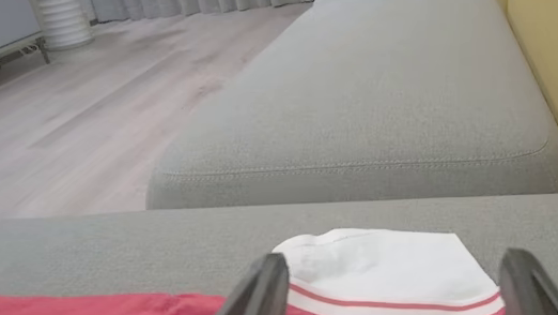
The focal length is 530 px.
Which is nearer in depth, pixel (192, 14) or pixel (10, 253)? Pixel (10, 253) is closer.
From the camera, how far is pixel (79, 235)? The camera is 529 mm from pixel (79, 235).
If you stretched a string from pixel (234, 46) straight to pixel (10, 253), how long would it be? Just about 2471 mm.
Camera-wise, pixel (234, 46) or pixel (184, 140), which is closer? Pixel (184, 140) is closer to the camera.
